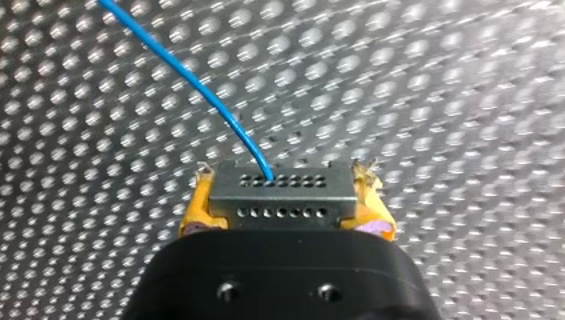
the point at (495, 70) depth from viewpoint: 23.6 centimeters
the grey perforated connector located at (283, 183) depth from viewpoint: 12.3 centimeters
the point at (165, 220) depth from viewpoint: 31.5 centimeters
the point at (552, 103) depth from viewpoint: 23.9 centimeters
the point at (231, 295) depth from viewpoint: 7.6 centimeters
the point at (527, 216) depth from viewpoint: 27.1 centimeters
